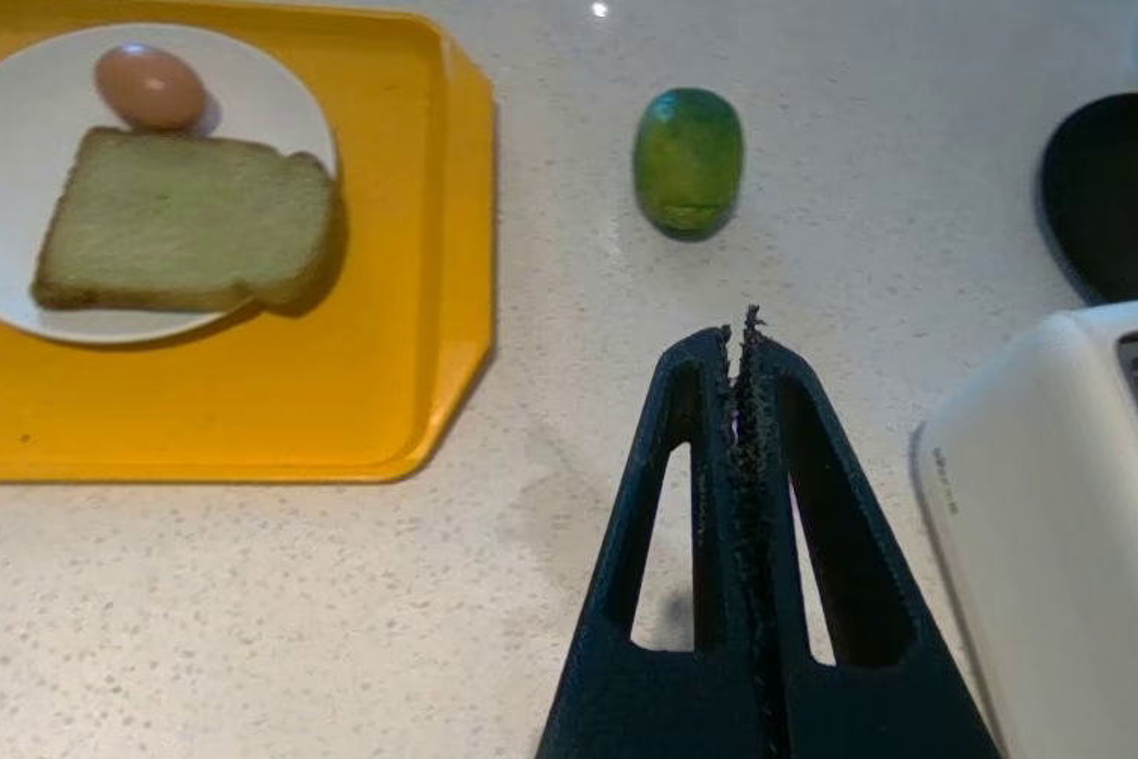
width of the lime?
The estimated width of the lime is 60 millimeters.
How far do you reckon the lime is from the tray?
The actual distance between the lime and the tray is close to 310 millimeters.
